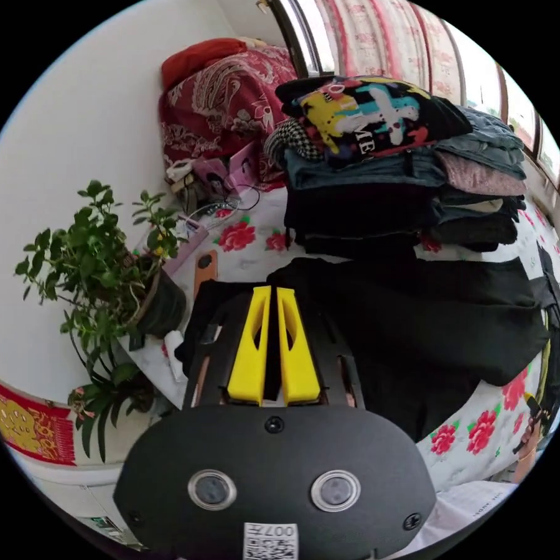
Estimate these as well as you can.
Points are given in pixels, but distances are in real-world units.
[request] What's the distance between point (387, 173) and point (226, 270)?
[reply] 47.2 centimetres
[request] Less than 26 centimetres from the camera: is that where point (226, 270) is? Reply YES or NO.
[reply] NO
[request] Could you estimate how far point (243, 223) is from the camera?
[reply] 60.3 centimetres
